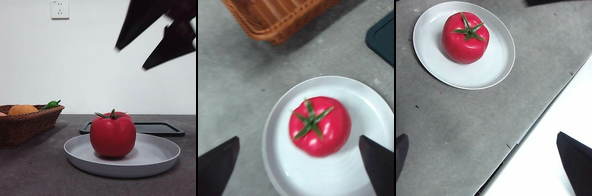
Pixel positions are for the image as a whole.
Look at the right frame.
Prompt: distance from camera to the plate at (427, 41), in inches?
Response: Around 14.1 in

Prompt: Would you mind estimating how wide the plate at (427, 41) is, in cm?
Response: Around 18.8 cm

